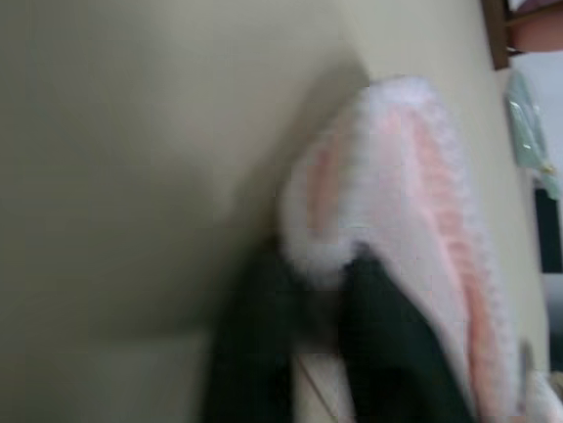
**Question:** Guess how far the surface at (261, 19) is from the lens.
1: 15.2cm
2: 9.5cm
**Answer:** 2: 9.5cm

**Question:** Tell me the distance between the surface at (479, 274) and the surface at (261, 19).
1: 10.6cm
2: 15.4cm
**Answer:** 2: 15.4cm

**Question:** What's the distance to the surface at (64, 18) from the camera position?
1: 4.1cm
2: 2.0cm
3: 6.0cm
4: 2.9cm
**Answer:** 3: 6.0cm

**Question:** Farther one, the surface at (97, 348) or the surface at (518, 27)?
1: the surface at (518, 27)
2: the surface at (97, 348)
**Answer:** 1: the surface at (518, 27)

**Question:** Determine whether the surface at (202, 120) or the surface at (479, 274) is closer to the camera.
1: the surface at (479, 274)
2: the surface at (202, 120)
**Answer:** 2: the surface at (202, 120)

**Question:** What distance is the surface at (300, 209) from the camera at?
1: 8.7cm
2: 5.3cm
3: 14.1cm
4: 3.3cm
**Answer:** 1: 8.7cm

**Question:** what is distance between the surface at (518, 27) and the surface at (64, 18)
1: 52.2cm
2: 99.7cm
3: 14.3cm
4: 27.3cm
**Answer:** 1: 52.2cm

